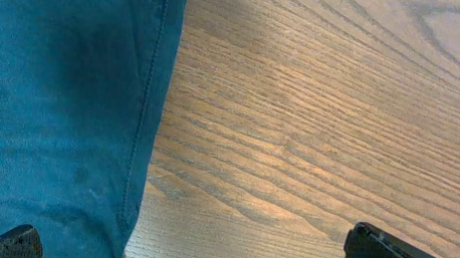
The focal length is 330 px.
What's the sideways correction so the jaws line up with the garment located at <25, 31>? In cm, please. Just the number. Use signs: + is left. 9.8
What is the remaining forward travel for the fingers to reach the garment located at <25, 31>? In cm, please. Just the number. 12.3
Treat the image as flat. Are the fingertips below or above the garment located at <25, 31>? below
